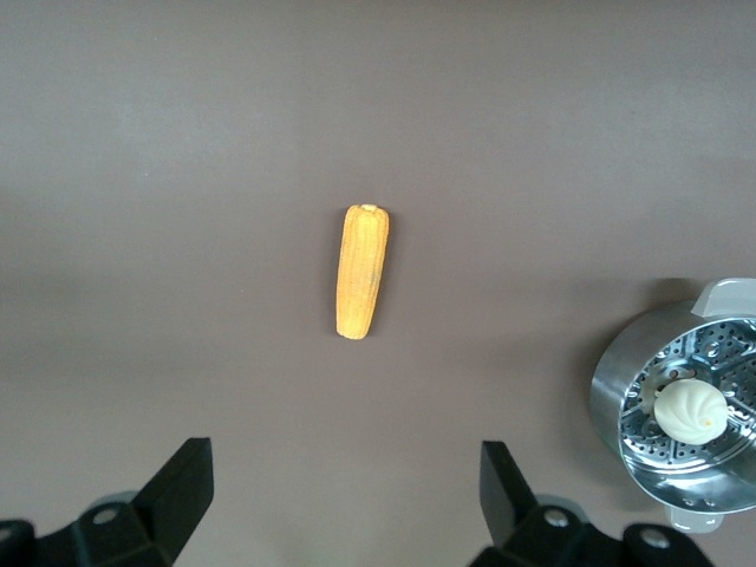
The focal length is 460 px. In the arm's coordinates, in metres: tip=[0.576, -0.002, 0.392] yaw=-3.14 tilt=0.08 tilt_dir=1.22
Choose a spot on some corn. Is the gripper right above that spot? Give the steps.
Corn: pixel (363, 272)
Where the gripper would land: (376, 279)
Offset right in the picture ≈ -0.014 m
Offset up in the picture ≈ 0.009 m
Picture right, in the arm's axes = (cos(yaw), sin(yaw)) = (cos(-3.14), sin(-3.14)) = (-1.000, -0.002)
Picture up, in the arm's axes = (-sin(yaw), cos(yaw)) = (0.002, -1.000)
Move = offset right × picture right + offset up × picture up = -0.014 × (-1.000, -0.002) + 0.009 × (0.002, -1.000) = (0.014, -0.009) m
Goal = tip + move = (0.576, -0.002) + (0.014, -0.009) = (0.590, -0.011) m
Distance to move = √(0.014² + (-0.009)²) = 0.017 m
Lined up (within 0.02 m)? 0.017 < 0.02, so yes
